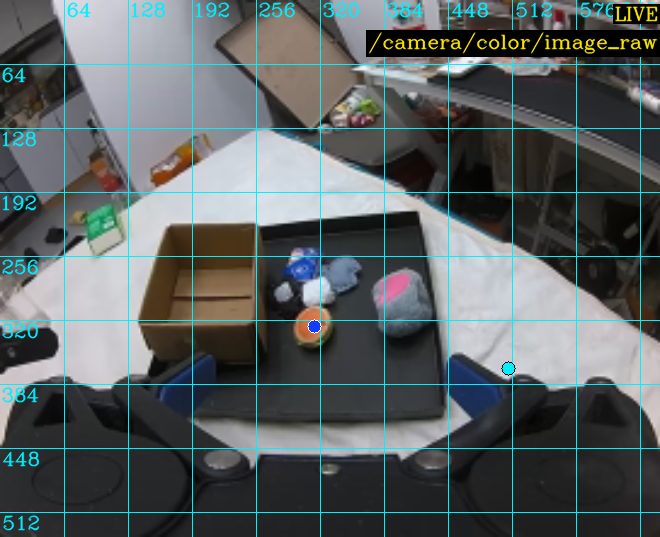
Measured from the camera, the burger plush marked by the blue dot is 43.7 centimetres away.
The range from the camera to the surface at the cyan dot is 37.1 centimetres.
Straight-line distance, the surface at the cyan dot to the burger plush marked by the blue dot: 24.2 centimetres.
